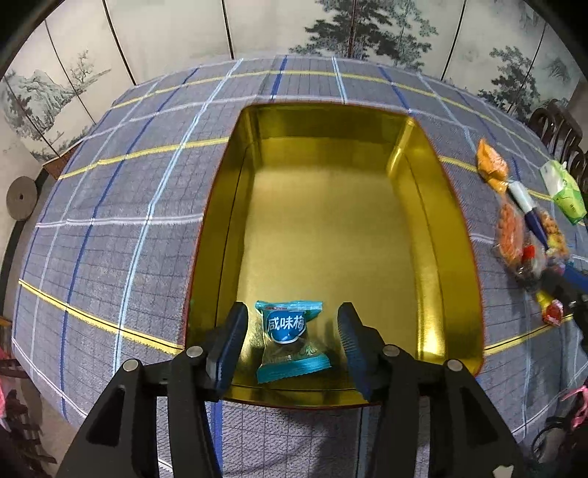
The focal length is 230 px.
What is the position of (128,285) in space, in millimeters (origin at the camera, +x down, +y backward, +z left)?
(32, -164, 149)

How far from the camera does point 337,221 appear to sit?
18.5 cm

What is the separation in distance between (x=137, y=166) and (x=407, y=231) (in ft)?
1.04

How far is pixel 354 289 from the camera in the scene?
161 millimetres

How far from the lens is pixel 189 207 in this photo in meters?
0.19

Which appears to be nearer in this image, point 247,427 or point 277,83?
point 247,427

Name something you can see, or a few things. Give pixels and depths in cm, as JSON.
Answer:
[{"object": "teal packet", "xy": [289, 339], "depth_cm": 12.0}, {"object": "tabletop", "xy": [121, 235], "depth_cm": 18.5}]

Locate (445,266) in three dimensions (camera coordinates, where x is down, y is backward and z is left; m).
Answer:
(0.013, -0.150, -0.121)

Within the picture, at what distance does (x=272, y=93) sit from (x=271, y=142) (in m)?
0.13

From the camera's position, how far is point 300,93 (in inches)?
10.96

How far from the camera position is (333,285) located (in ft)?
0.54

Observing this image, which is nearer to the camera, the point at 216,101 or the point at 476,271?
the point at 476,271

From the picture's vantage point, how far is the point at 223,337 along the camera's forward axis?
84mm

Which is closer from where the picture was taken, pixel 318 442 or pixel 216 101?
pixel 318 442

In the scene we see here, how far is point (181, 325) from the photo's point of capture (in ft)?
0.49

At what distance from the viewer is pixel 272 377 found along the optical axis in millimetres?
116

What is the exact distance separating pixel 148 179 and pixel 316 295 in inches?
8.80

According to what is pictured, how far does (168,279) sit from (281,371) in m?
0.12
